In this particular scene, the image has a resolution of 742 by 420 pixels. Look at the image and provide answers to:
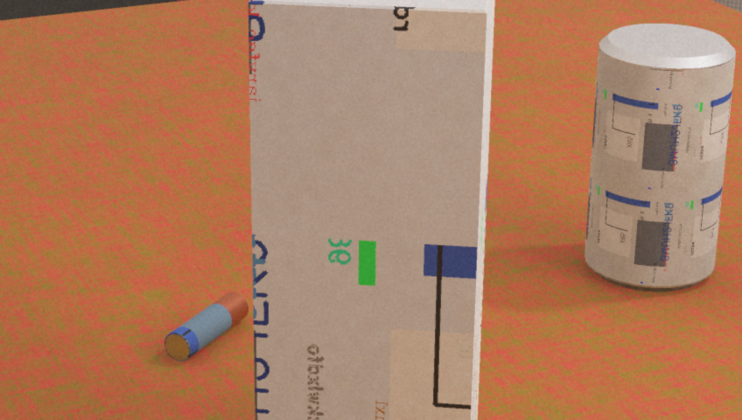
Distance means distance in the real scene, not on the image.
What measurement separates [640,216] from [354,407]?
0.849 ft

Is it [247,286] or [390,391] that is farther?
[247,286]

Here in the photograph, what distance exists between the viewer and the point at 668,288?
0.825m

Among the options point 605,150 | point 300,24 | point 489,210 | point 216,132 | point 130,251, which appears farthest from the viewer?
point 216,132

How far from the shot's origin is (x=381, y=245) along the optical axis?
1.894ft

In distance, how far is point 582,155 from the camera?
39.65 inches

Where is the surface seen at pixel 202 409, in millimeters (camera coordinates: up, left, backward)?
(-86, 73, -714)

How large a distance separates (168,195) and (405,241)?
385 millimetres

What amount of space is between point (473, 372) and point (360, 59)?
0.128m

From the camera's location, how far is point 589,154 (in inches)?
39.71

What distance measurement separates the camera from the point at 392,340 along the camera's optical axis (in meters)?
0.591

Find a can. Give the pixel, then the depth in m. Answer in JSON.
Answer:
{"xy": [658, 155], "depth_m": 0.797}

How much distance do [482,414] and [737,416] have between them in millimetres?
110

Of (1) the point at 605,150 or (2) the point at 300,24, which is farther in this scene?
(1) the point at 605,150

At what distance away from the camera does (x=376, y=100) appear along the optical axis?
1.828 feet

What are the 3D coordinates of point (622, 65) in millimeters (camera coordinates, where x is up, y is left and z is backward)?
(69, -120, -791)

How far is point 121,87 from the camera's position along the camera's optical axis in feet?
3.666

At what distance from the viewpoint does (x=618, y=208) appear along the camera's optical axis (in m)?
0.816
